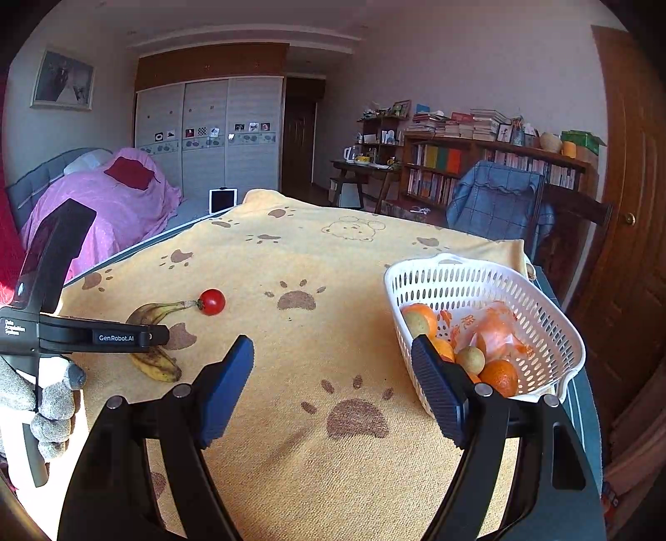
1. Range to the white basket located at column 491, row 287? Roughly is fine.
about 24 cm
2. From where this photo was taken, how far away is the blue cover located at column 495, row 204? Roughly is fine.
about 109 cm
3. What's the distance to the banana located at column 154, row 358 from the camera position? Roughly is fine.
about 17 cm
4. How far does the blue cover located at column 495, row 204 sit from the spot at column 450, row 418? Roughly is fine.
about 136 cm
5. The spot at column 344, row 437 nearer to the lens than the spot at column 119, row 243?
yep
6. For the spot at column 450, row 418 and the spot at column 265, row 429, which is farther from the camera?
the spot at column 265, row 429
